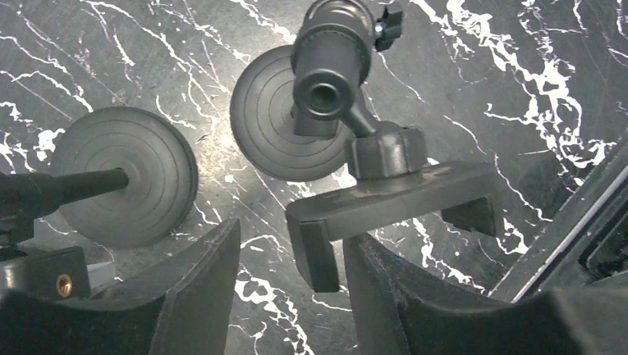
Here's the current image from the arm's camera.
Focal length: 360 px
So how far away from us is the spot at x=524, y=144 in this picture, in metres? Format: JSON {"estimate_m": 0.340}
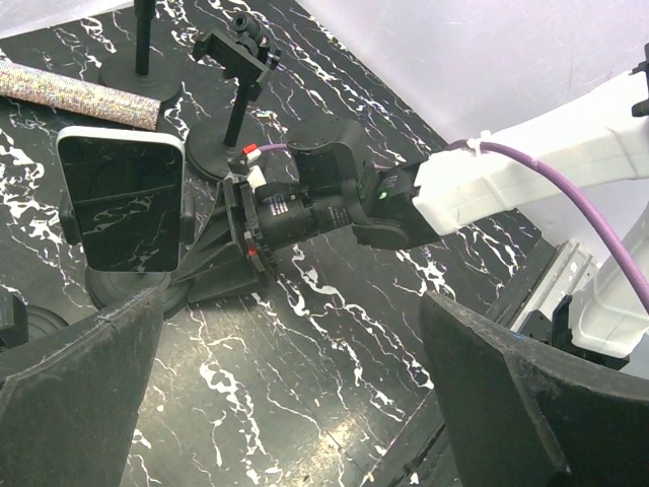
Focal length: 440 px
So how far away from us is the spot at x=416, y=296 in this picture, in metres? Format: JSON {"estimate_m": 0.600}
